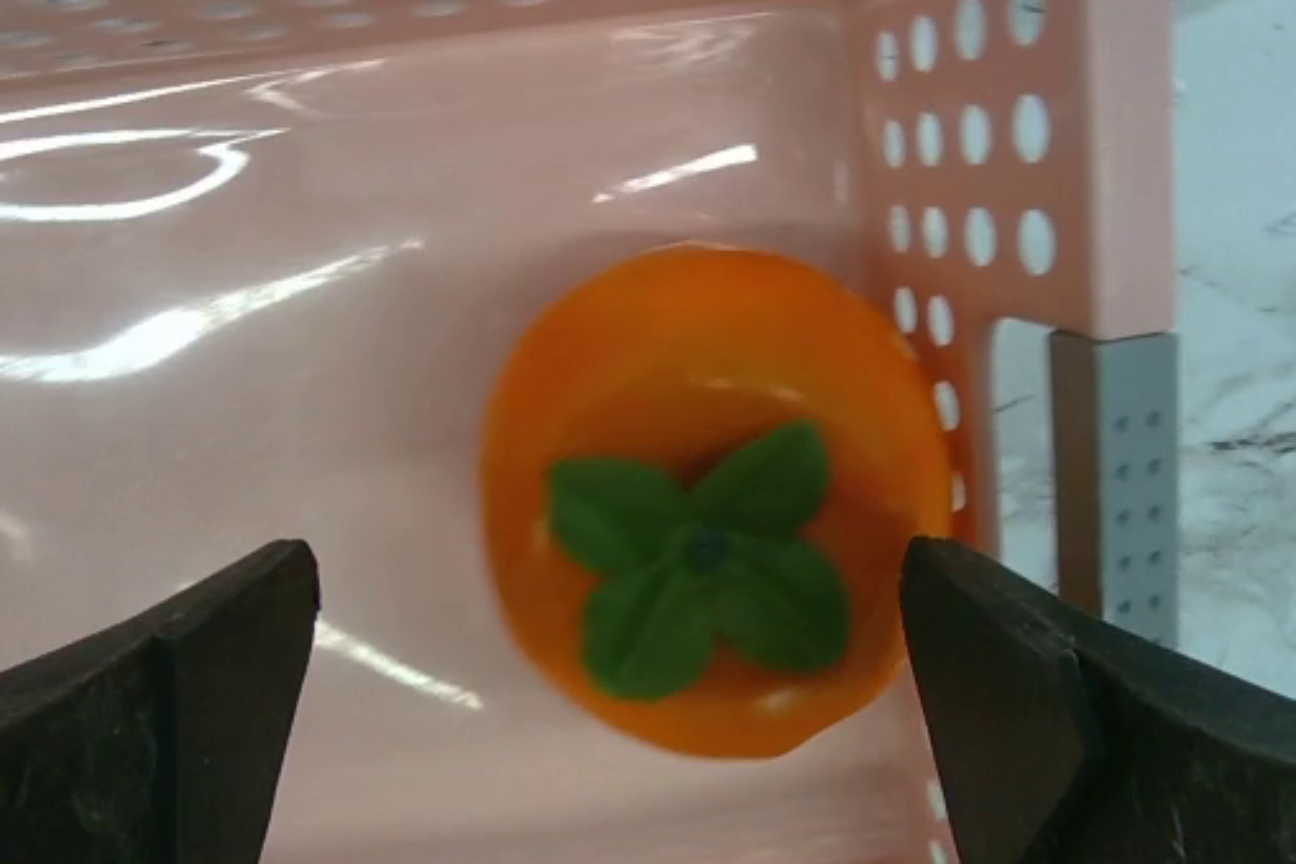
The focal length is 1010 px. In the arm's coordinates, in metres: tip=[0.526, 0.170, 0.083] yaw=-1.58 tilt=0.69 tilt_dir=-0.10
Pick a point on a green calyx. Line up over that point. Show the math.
Green calyx: at (709, 568)
Where the gripper would land: (607, 553)
Error right in the picture ~ 0.015 m
Error up in the picture ~ -0.003 m
Picture right, in the arm's axes = (cos(yaw), sin(yaw)) = (cos(-1.58), sin(-1.58)) = (-0.009, -1.000)
Picture up, in the arm's axes = (-sin(yaw), cos(yaw)) = (1.000, -0.009)
Move = error right * picture right + error up * picture up = 0.015 * (-0.009, -1.000) + (-0.003) * (1.000, -0.009) = (-0.003, -0.015) m
New position = tip + move = (0.526, 0.170) + (-0.003, -0.015) = (0.523, 0.155) m
Length of the move = sqrt((-0.003)**2 + (-0.015)**2) = 0.015 m
Lined up before moving (within 0.02 m)? 0.015 < 0.02, so yes
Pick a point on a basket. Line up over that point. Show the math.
Basket: at (226, 141)
Where the gripper would land: (607, 553)
Error right in the picture ~ -0.069 m
Error up in the picture ~ 0.064 m
Picture right, in the arm's axes = (cos(yaw), sin(yaw)) = (cos(-1.58), sin(-1.58)) = (-0.009, -1.000)
Picture up, in the arm's axes = (-sin(yaw), cos(yaw)) = (1.000, -0.009)
Move = error right * picture right + error up * picture up = -0.069 * (-0.009, -1.000) + 0.064 * (1.000, -0.009) = (0.065, 0.068) m
New position = tip + move = (0.526, 0.170) + (0.065, 0.068) = (0.591, 0.238) m
Length of the move = sqrt(0.065**2 + 0.068**2) = 0.094 m
Lined up before moving (within 0.02 m)? 0.094 >= 0.02, so no
